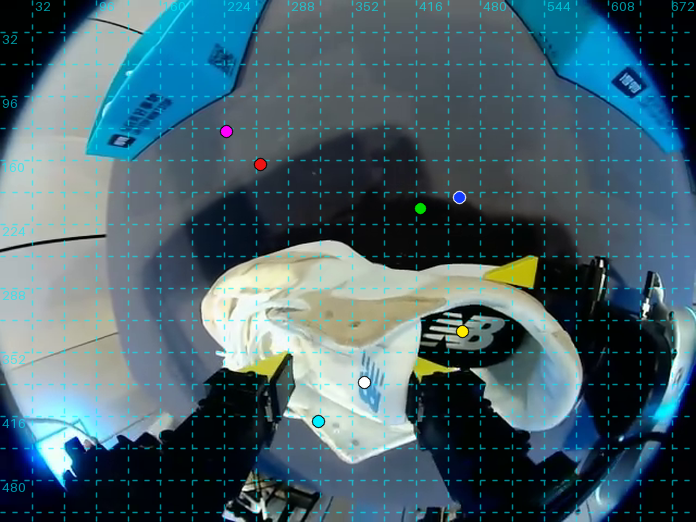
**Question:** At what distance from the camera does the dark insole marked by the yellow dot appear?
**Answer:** 0.136 metres.

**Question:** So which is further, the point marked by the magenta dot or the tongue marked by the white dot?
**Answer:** The point marked by the magenta dot.

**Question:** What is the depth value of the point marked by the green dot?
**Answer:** 0.173 metres.

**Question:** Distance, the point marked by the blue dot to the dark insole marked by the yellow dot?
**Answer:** 0.103 metres.

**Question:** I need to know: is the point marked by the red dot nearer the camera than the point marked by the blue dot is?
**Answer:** No.

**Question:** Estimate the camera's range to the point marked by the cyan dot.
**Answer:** 0.102 metres.

